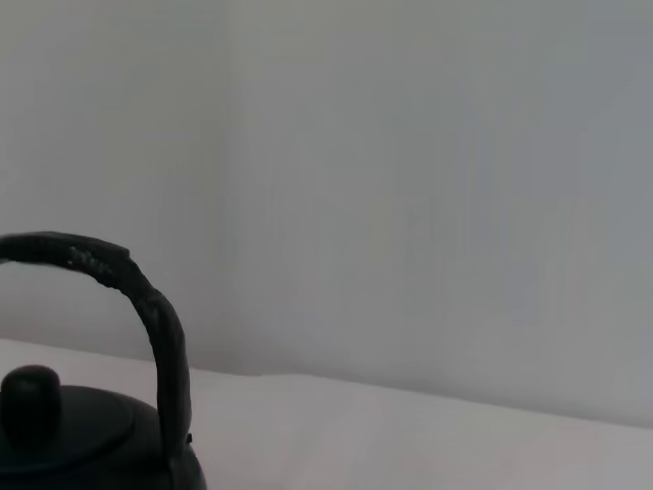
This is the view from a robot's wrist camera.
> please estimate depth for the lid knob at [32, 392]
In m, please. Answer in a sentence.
The z-distance from the camera to the lid knob at [32, 392] is 0.227 metres.
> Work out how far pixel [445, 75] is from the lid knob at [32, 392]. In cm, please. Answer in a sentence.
In the real scene, pixel [445, 75] and the lid knob at [32, 392] are separated by 36.3 centimetres, point to point.
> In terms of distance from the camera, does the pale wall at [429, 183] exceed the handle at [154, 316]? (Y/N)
Y
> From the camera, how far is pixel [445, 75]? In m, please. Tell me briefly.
Measured from the camera, pixel [445, 75] is 0.472 metres away.
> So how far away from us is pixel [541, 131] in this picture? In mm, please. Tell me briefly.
Measured from the camera, pixel [541, 131] is 463 millimetres away.
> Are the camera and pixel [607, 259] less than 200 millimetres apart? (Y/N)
N
